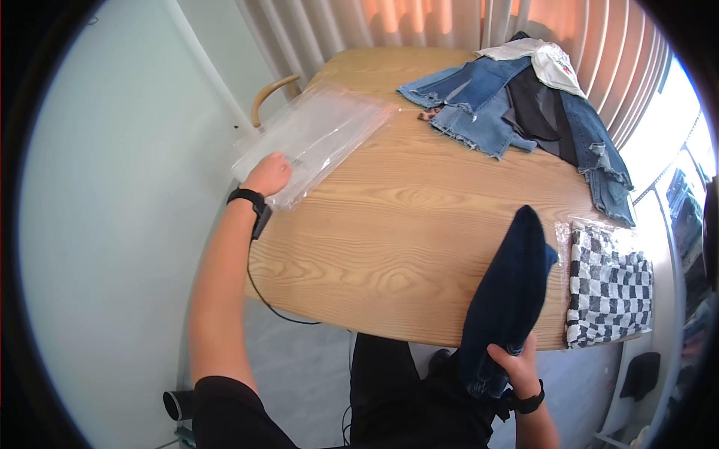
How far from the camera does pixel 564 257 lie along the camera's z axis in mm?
351

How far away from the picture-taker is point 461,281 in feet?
1.240

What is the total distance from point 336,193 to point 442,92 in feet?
1.492

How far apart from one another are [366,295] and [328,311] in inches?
3.05

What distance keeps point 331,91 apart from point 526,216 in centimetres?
74.2

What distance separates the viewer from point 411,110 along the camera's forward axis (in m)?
0.590

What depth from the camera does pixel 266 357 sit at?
1077 millimetres

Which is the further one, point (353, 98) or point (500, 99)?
point (353, 98)

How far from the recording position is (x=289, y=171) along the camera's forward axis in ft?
1.444

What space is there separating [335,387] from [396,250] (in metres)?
1.017

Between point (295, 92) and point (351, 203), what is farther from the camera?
point (295, 92)

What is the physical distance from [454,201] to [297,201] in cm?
33.5

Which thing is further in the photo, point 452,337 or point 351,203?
point 351,203

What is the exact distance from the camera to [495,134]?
481 millimetres

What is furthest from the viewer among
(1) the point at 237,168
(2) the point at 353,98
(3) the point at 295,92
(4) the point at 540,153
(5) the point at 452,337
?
(3) the point at 295,92

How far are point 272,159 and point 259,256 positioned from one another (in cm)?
21.1

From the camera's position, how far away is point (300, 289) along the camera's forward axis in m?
0.427

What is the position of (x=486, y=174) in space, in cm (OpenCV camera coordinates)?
(25.6, -13.1, 45.6)

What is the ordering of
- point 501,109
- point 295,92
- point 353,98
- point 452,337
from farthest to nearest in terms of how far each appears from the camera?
point 295,92
point 353,98
point 501,109
point 452,337

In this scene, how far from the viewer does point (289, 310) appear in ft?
1.363

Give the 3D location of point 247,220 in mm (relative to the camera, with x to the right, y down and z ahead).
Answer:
(-190, -19, 317)

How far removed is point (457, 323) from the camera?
35.2 centimetres

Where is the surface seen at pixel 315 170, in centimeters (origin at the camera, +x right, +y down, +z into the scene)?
(-12.9, -14.6, 50.8)
